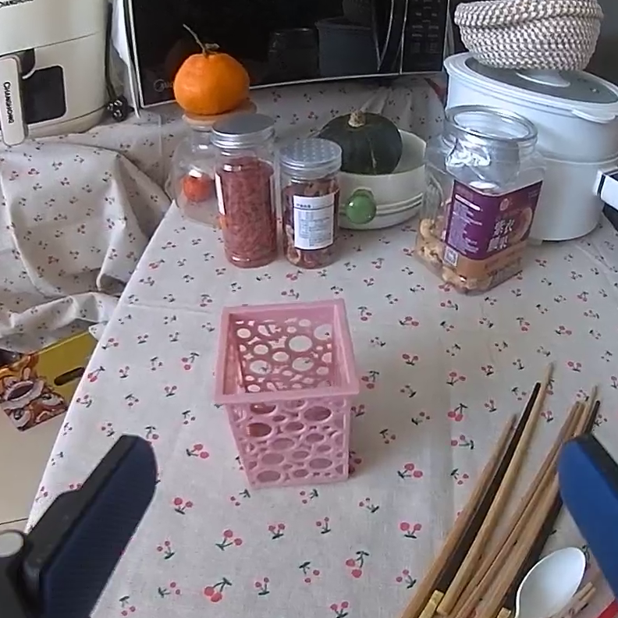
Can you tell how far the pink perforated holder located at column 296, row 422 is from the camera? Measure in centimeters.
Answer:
I'd estimate 26.6 cm.
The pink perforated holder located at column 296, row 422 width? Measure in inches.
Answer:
Something like 2.9 in.
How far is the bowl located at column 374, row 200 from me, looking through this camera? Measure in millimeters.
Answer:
It's 461 mm away.
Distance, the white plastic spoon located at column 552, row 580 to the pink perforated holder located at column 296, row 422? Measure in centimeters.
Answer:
That's roughly 18.6 cm.
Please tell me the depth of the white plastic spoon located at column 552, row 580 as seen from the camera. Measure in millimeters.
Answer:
Roughly 239 mm.
